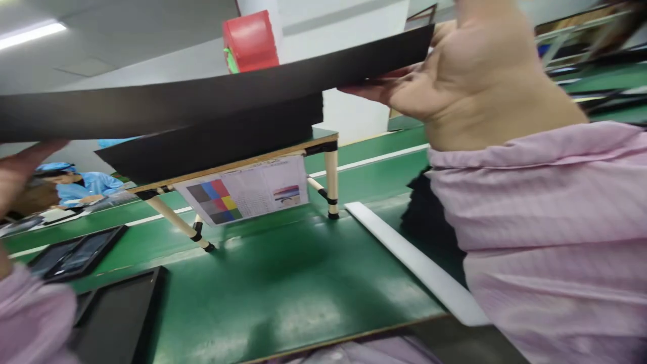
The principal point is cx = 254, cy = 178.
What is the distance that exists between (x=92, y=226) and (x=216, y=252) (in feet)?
6.046

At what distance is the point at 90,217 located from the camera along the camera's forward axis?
1.497m

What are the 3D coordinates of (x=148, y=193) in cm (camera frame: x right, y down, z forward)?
(-25.4, 4.9, 37.6)

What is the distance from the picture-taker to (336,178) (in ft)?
1.407

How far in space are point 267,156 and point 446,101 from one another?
258 millimetres

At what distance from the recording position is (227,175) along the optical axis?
1.203ft

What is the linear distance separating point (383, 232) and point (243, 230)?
45.9cm

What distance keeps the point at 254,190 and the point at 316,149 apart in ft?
0.640

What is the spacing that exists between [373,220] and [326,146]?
37.0cm

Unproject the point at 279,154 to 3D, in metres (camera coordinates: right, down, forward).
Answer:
(0.056, -0.069, 0.353)

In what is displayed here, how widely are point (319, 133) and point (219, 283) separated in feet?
2.157

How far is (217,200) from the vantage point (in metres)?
0.415

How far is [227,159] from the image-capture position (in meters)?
0.349

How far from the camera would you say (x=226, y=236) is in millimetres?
700

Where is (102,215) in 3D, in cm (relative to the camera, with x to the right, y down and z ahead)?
(-144.2, 46.9, 149.2)

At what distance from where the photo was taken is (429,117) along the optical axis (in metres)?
0.148

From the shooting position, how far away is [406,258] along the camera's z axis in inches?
15.11

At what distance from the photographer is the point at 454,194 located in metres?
0.149
